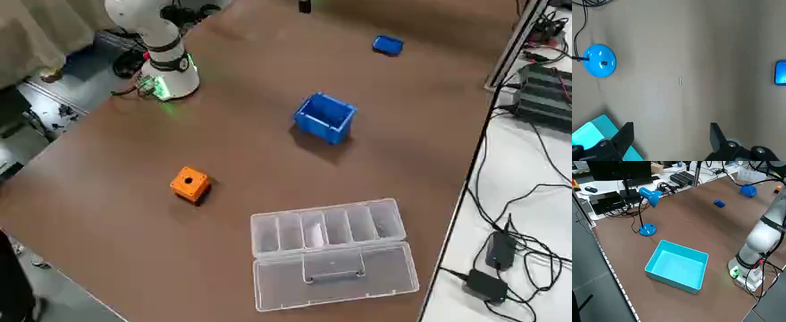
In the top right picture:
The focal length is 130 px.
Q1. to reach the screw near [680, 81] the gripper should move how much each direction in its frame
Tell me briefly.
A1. Shift 0.3 inches right, 0.1 inches up and 16.7 inches forward.

